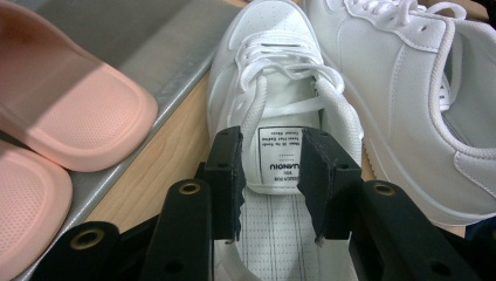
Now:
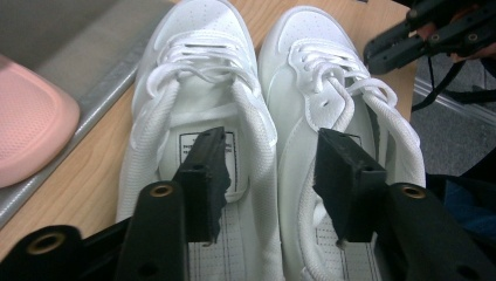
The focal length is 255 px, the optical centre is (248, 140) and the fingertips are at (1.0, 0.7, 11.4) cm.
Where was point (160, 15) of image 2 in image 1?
[225, 18]
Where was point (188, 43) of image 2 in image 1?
[264, 43]
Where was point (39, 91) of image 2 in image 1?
[126, 88]
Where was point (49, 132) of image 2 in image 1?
[136, 124]
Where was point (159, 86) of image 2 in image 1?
[250, 81]
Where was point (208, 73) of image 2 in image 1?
[289, 70]
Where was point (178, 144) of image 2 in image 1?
[257, 137]
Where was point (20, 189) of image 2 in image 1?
[110, 173]
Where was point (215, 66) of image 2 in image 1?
[294, 63]
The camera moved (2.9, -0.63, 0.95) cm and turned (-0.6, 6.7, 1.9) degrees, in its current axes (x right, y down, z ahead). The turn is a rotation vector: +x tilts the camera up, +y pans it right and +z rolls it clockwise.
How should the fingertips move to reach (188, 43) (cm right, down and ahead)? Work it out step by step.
Same point in image 1: (264, 43)
Lens distortion: small
Corrected for the turn = (264, 43) rotated by (0.6, -6.7, -1.9) degrees = (231, 40)
Disparity in x = 231 - 188 = 43 px
Pixels from centre = 231 - 248 = -17 px
Depth = (focal length * move right - pixels from centre * move ahead) / disparity = (255 * 2.9 - (-17) * 0.95) / 43 = (739.5 - (-16.15)) / 43 = 755.65 / 43 = 17.6 cm
Right of the camera = (x - centre x) * depth / focal length = (188 - 248) * 17.6 / 255 = -4.1 cm
Down from the camera = (y - centre y) * depth / focal length = (43 - 140) * 17.6 / 255 = -6.7 cm
Offset = (right, down, depth) - fingertips = (-4.1, -6.7, 17.6) - (1.0, 0.7, 11.4) = (-5.1, -7.4, 6.2) cm
Would closing now pinch that exact spot? no
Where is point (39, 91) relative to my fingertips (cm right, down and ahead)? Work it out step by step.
Same point in image 1: (126, 88)
Lens distortion: small
Corrected for the turn = (126, 88) rotated by (0.6, -6.7, -1.9) degrees = (85, 86)
Disparity in x = 85 - 39 = 46 px
Pixels from centre = 85 - 248 = -163 px
Depth = (focal length * move right - pixels from centre * move ahead) / disparity = (255 * 2.9 - (-163) * 0.95) / 46 = (739.5 - (-154.85)) / 46 = 894.35 / 46 = 19.4 cm
Right of the camera: about -16.1 cm
Down from the camera: about -3.8 cm
Offset = (right, down, depth) - fingertips = (-16.1, -3.8, 19.4) - (1.0, 0.7, 11.4) = (-17.1, -4.5, 8.0) cm
Would closing now pinch that exact spot? no
